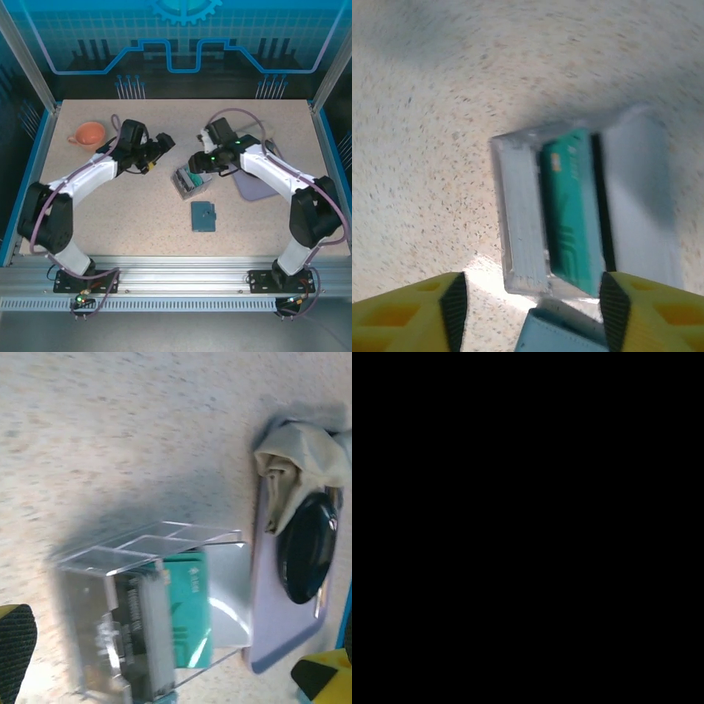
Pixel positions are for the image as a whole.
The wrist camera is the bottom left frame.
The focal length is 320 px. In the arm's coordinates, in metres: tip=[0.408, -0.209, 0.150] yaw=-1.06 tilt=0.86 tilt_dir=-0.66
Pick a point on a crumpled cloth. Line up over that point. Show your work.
Crumpled cloth: at (305, 458)
Spot straight below the gripper: (17, 534)
Offset right in the picture ≈ 0.251 m
Offset up in the picture ≈ 0.039 m
Picture right, in the arm's axes = (cos(yaw), sin(yaw)) = (cos(-1.06), sin(-1.06)) = (0.489, -0.872)
Picture up, in the arm's axes = (-sin(yaw), cos(yaw)) = (0.872, 0.489)
Move = offset right × picture right + offset up × picture up = 0.251 × (0.489, -0.872) + 0.039 × (0.872, 0.489) = (0.157, -0.200) m
Goal = tip + move = (0.408, -0.209) + (0.157, -0.200) = (0.565, -0.409) m
Length of the move = √(0.157² + (-0.200)²) = 0.254 m
Lined up before moving (within 0.02 m)? 0.254 ≥ 0.02, so no
